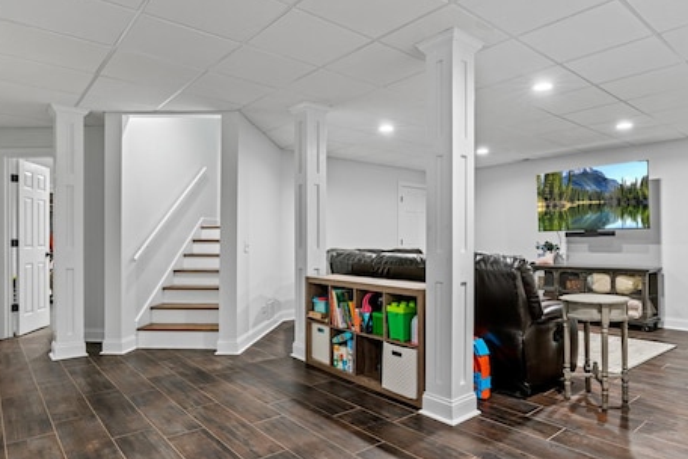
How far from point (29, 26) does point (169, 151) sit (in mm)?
3043

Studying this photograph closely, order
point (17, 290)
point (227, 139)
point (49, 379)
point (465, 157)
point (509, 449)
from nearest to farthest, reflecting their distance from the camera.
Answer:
point (509, 449), point (465, 157), point (49, 379), point (227, 139), point (17, 290)

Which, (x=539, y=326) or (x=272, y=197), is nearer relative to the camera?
(x=539, y=326)

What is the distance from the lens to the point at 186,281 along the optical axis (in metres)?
5.73

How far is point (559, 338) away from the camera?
3.40 m

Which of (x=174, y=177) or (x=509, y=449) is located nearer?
(x=509, y=449)

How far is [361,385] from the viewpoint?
11.5ft

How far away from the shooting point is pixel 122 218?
15.8 feet

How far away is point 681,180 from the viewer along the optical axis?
5.56 meters

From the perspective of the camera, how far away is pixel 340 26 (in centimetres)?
284

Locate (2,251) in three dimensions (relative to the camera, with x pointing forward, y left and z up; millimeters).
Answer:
(5554, 3924, -268)

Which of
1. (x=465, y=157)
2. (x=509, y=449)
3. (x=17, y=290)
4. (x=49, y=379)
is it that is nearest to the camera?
(x=509, y=449)

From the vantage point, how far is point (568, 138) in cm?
564

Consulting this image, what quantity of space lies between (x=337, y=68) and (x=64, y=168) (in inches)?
114

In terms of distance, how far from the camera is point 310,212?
437 centimetres

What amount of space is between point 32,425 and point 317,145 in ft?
10.0

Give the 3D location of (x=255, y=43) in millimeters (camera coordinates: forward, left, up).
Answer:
(3128, 571, 1221)

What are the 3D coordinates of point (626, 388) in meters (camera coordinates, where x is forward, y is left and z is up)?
(2.90, -1.92, -1.08)

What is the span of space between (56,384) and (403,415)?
2.74m

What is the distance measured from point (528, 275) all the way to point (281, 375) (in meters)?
2.15

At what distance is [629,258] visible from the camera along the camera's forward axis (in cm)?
599

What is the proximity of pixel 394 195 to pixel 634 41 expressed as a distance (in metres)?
5.18

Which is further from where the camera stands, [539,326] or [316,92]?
[316,92]
